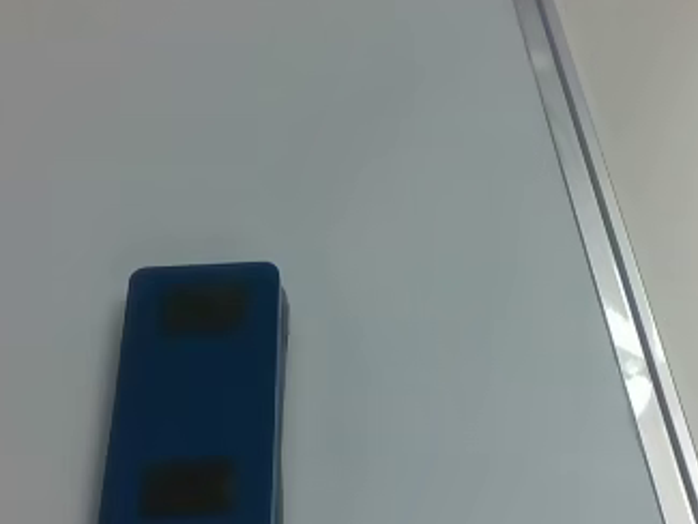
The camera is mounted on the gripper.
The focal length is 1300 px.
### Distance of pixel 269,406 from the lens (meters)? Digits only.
0.434

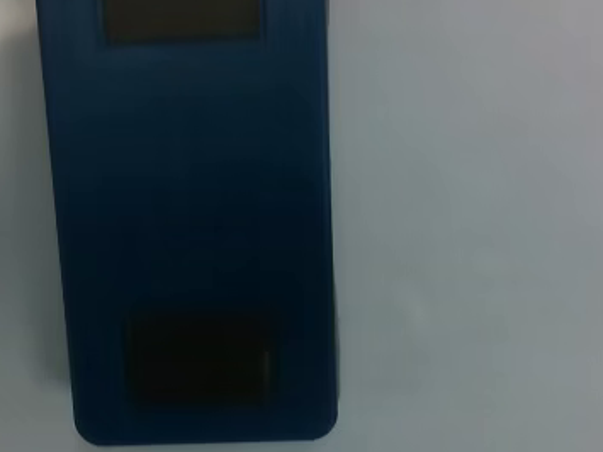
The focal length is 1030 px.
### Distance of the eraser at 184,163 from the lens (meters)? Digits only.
0.196

